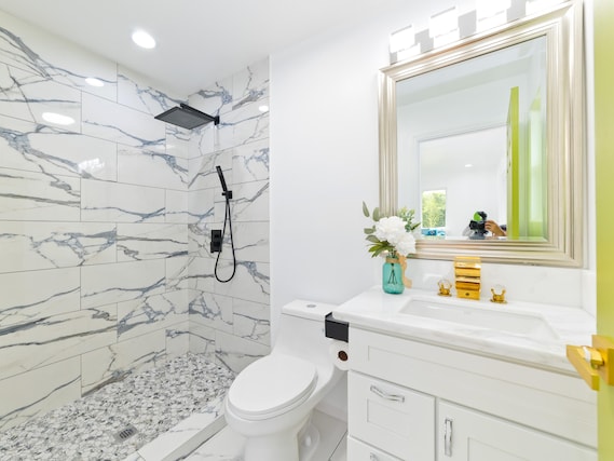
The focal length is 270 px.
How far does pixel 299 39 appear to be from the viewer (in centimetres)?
178

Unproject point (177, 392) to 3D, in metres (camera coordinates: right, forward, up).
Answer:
(-0.91, 1.86, -1.13)

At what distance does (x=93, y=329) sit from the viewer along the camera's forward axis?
1.79m

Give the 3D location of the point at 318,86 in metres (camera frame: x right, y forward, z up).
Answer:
(0.07, 1.72, 0.90)

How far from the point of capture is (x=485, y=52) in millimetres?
1276

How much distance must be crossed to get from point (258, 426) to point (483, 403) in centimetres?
81

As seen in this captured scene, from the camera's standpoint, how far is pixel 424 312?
1.25 metres

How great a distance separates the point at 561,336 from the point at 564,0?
4.18 feet

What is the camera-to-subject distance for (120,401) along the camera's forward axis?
1.73 meters

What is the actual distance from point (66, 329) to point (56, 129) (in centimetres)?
128

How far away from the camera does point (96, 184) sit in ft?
5.97

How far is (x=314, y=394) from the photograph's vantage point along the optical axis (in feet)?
4.24

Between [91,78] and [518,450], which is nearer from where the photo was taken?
[518,450]

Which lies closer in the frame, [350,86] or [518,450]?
[518,450]

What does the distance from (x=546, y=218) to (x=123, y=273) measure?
8.17 feet

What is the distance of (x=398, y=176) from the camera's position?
1469 millimetres

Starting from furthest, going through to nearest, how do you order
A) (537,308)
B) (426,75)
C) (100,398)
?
(100,398)
(426,75)
(537,308)

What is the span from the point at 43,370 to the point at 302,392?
162 centimetres

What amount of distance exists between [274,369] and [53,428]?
135cm

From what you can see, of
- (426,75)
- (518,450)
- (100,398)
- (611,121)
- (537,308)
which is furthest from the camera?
(100,398)

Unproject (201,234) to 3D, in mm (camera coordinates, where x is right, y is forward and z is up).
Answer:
(-922, 2317, -38)

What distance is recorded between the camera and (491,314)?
3.73ft

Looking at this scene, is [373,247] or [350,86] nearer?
[373,247]
